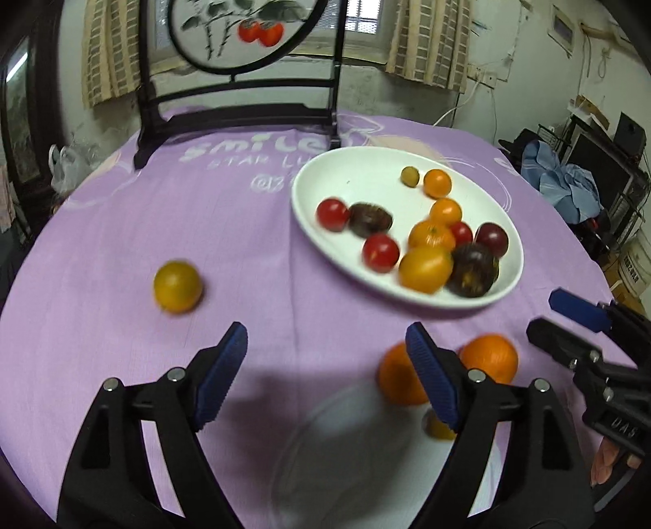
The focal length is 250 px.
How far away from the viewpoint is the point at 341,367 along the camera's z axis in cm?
15.3

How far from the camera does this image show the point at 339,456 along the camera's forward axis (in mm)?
113

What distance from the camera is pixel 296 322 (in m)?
0.172

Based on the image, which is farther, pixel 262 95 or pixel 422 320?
pixel 262 95

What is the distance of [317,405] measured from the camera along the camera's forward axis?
0.442 feet

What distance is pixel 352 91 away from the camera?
0.856 meters

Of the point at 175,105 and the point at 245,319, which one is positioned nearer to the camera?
the point at 245,319

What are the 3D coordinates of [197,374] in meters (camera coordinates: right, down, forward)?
(-0.044, 0.040, 0.072)

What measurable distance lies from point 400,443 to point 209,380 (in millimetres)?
123

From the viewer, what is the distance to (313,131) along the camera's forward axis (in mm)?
410

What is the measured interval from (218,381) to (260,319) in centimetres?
9.4

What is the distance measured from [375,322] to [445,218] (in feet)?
0.432

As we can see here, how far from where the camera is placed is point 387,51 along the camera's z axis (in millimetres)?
719

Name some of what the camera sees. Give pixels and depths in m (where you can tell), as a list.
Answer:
- yellow tomato [178,287]: 0.151 m
- white plate [366,171]: 0.309 m
- small yellow fruit [438,427]
- round painted screen [243,36]

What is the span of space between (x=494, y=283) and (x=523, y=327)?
0.057m

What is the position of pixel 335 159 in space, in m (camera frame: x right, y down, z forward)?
(0.012, -0.121, 0.290)

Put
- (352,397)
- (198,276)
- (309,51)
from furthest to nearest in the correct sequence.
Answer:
(309,51), (198,276), (352,397)

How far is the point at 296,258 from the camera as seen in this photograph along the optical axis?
0.210 metres
